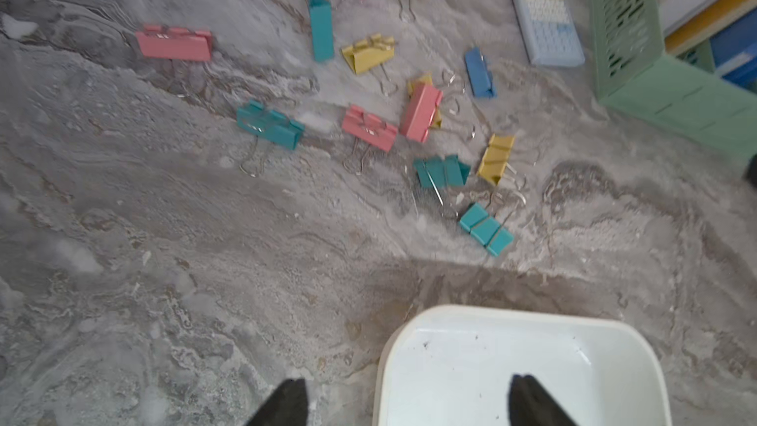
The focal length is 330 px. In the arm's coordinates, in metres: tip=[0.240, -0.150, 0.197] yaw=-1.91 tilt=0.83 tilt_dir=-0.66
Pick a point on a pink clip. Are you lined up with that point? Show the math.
Pink clip: pixel (174, 44)
Going straight down, the gripper lands at: (331, 339)
Offset right in the image ≈ -0.144 m
Offset up in the image ≈ 0.218 m
Image right, in the arm's axes = (cos(yaw), sin(yaw)) = (cos(-1.91), sin(-1.91)) = (-0.333, -0.943)
Image up, in the arm's axes = (-sin(yaw), cos(yaw)) = (0.943, -0.333)
Move = offset right × image right + offset up × image up = -0.144 × (-0.333, -0.943) + 0.218 × (0.943, -0.333) = (0.254, 0.063) m
Target = tip + move = (0.240, -0.150) + (0.254, 0.063) = (0.494, -0.087) m
Distance to move = √(0.254² + 0.063²) = 0.262 m
Lined up (within 0.02 m)? 0.262 ≥ 0.02, so no
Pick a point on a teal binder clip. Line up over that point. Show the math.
Teal binder clip: pixel (319, 5)
Going straight down, the gripper lands at: (331, 339)
Offset right in the image ≈ -0.034 m
Offset up in the image ≈ 0.255 m
Image right, in the arm's axes = (cos(yaw), sin(yaw)) = (cos(-1.91), sin(-1.91)) = (-0.333, -0.943)
Image up, in the arm's axes = (-sin(yaw), cos(yaw)) = (0.943, -0.333)
Move = offset right × image right + offset up × image up = -0.034 × (-0.333, -0.943) + 0.255 × (0.943, -0.333) = (0.252, -0.053) m
Target = tip + move = (0.240, -0.150) + (0.252, -0.053) = (0.492, -0.203) m
Distance to move = √(0.252² + (-0.053)²) = 0.258 m
Lined up already (within 0.02 m)? 0.258 ≥ 0.02, so no
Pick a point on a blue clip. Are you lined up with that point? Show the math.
Blue clip: pixel (259, 122)
Going straight down, the gripper lands at: (331, 339)
Offset right in the image ≈ -0.072 m
Offset up in the image ≈ 0.162 m
Image right, in the arm's axes = (cos(yaw), sin(yaw)) = (cos(-1.91), sin(-1.91)) = (-0.333, -0.943)
Image up, in the arm's axes = (-sin(yaw), cos(yaw)) = (0.943, -0.333)
Move = offset right × image right + offset up × image up = -0.072 × (-0.333, -0.943) + 0.162 × (0.943, -0.333) = (0.177, 0.014) m
Target = tip + move = (0.240, -0.150) + (0.177, 0.014) = (0.417, -0.136) m
Distance to move = √(0.177² + 0.014²) = 0.178 m
Lined up (within 0.02 m)? 0.178 ≥ 0.02, so no
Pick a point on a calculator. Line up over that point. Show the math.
Calculator: pixel (552, 42)
Going straight down, the gripper lands at: (331, 339)
Offset right in the image ≈ 0.248 m
Offset up in the image ≈ 0.323 m
Image right, in the arm's axes = (cos(yaw), sin(yaw)) = (cos(-1.91), sin(-1.91)) = (-0.333, -0.943)
Image up, in the arm's axes = (-sin(yaw), cos(yaw)) = (0.943, -0.333)
Move = offset right × image right + offset up × image up = 0.248 × (-0.333, -0.943) + 0.323 × (0.943, -0.333) = (0.222, -0.341) m
Target = tip + move = (0.240, -0.150) + (0.222, -0.341) = (0.462, -0.491) m
Distance to move = √(0.222² + (-0.341)²) = 0.407 m
Lined up already (within 0.02 m)? 0.407 ≥ 0.02, so no
